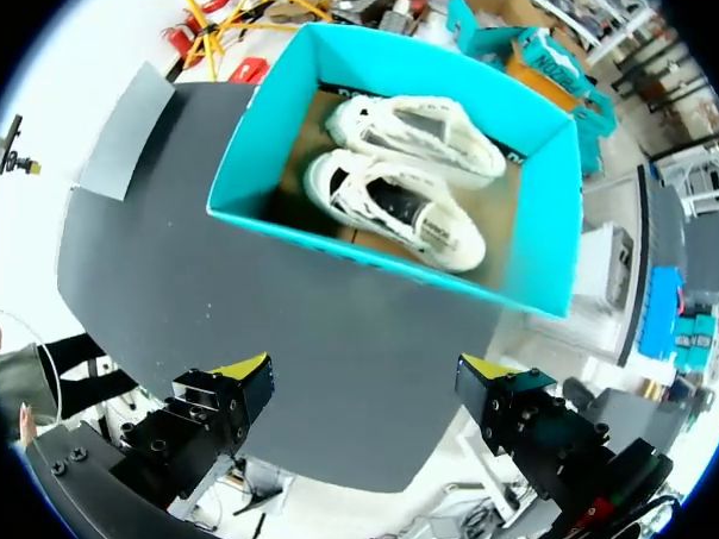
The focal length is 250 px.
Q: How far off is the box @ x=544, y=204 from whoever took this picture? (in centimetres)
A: About 28.8cm.
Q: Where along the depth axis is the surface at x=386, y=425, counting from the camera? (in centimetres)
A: Approximately 36.2cm.
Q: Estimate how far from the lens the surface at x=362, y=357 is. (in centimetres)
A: The depth is 36.2cm.
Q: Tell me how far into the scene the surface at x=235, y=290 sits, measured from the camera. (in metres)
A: Estimated at 0.360m.
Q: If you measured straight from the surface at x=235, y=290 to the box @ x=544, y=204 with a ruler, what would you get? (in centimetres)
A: ~49.0cm
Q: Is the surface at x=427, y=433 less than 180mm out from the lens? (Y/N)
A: N
